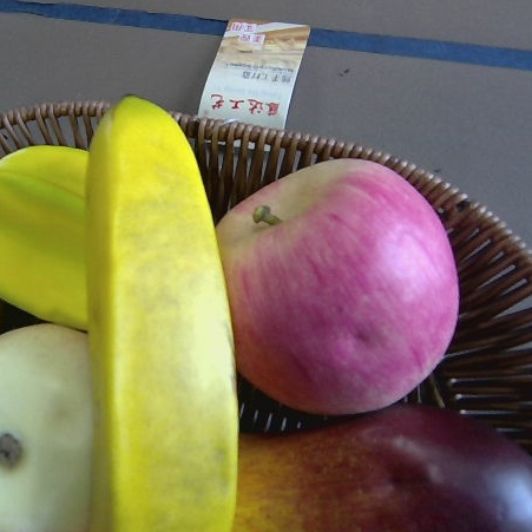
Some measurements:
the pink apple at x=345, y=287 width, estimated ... 7cm.
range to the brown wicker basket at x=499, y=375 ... 19cm.
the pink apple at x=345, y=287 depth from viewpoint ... 15cm.
